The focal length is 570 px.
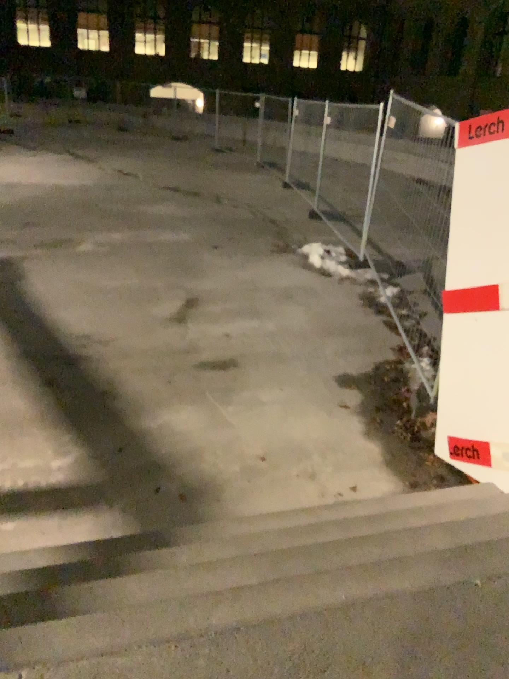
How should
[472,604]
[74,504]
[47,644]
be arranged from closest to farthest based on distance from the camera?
[47,644] < [472,604] < [74,504]

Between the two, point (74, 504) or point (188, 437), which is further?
point (188, 437)

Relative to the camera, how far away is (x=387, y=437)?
13.0 feet

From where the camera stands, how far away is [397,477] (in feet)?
11.7

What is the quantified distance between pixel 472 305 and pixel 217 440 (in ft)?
6.05

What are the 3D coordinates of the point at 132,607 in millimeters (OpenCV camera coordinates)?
(-399, 907, 1877)

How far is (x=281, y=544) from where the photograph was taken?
2471 millimetres

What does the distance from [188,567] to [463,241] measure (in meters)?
2.43

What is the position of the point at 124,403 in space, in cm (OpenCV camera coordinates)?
(-94, 52, 414)

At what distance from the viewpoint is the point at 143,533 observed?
280 cm

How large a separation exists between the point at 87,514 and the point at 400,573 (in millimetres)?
1794

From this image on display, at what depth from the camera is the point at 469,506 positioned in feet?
9.47

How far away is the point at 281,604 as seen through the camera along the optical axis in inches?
71.8

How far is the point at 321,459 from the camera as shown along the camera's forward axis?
3.71m

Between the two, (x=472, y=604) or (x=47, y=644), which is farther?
(x=472, y=604)

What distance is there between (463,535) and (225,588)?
109 cm

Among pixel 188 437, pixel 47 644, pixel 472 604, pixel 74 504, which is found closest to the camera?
pixel 47 644

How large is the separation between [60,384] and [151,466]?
1.19 m

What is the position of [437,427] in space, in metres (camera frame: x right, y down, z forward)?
(1.20, 0.62, 3.71)

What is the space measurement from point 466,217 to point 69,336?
338cm

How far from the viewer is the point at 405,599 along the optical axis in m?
1.72

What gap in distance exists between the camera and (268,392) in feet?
14.6
